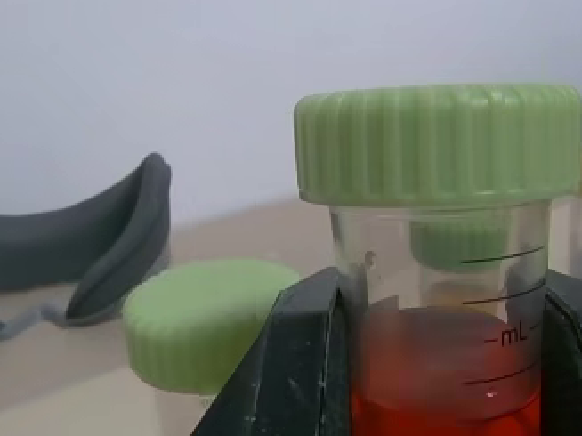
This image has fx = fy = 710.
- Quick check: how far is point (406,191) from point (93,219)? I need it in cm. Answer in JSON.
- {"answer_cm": 45.6}
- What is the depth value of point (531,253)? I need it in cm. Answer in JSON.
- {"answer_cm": 7.5}
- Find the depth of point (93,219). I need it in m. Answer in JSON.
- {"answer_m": 0.501}
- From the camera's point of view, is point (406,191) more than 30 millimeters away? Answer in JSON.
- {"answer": true}
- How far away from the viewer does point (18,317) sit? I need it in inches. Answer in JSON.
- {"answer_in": 16.7}
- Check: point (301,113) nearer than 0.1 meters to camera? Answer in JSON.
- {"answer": true}
